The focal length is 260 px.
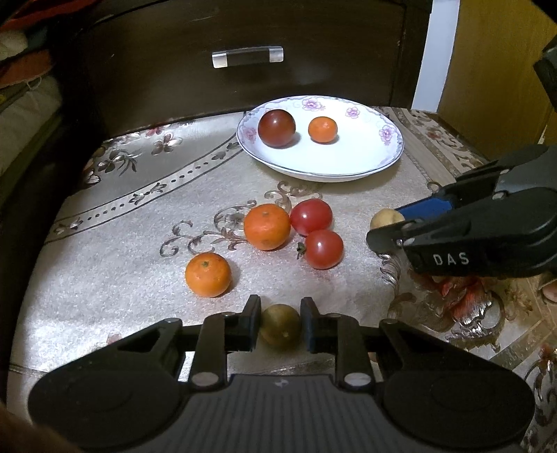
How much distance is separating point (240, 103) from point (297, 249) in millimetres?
247

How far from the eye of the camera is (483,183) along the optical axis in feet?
0.42

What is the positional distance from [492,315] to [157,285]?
0.26 m

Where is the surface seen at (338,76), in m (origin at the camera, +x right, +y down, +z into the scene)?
(0.084, -0.235, 0.310)

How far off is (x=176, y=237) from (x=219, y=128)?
18.3cm

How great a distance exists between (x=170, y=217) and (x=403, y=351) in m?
0.21

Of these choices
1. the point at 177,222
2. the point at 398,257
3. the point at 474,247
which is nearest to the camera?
the point at 474,247

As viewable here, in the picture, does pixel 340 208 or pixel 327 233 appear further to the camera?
pixel 340 208

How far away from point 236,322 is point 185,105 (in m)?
0.32

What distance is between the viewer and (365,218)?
21.6cm

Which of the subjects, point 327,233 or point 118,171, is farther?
point 118,171

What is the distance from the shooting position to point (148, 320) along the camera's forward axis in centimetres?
15.7

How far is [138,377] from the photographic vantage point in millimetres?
55

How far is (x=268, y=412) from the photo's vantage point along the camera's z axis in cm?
4.9

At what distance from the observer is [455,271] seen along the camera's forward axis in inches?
4.06

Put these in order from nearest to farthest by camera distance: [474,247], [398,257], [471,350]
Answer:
[474,247], [471,350], [398,257]

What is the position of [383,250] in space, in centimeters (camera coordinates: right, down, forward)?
(7.3, 0.6, 17.3)

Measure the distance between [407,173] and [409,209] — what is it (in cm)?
10.1

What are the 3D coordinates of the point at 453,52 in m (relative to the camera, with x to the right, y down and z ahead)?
(0.603, -0.654, 0.561)

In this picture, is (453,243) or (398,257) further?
(398,257)

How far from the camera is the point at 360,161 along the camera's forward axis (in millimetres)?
258

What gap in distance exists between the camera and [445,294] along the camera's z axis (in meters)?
0.17

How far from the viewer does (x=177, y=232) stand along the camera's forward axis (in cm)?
20.9
